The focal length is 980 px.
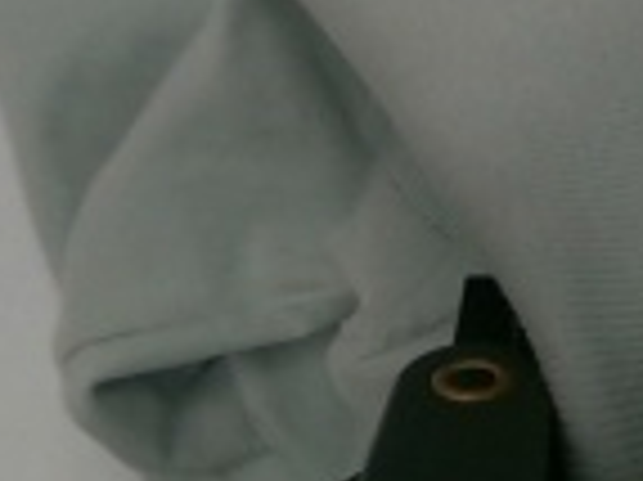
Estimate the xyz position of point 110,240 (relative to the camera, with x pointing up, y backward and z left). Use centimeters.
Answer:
(0.1, -23.7, 4.6)

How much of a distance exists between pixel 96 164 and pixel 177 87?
0.038 meters

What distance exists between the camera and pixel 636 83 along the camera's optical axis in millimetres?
87

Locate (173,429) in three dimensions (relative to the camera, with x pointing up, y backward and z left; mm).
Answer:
(-44, -247, 33)

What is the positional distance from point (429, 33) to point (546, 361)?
0.039 m

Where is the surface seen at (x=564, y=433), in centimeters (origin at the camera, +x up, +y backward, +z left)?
(-1.5, -7.6, -1.9)

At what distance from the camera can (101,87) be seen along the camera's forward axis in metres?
0.264

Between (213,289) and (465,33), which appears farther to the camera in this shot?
(213,289)

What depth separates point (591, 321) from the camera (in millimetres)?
79

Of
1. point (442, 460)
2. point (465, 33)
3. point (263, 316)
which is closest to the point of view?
point (442, 460)

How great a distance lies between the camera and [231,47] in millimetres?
228

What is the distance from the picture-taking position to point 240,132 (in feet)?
0.759

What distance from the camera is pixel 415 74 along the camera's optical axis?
0.327 feet

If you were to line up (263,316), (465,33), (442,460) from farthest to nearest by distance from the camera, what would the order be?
(263,316) → (465,33) → (442,460)

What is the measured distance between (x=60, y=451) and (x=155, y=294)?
2.18 inches

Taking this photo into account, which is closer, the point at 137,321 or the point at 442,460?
the point at 442,460

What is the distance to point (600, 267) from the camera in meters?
0.081

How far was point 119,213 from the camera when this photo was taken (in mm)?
237

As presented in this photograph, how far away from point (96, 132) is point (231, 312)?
65 millimetres

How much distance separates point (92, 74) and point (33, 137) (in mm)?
21

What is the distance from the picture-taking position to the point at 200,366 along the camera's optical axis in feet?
0.806

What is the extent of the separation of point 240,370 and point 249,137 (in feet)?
0.180

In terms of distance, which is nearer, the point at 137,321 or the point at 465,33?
the point at 465,33
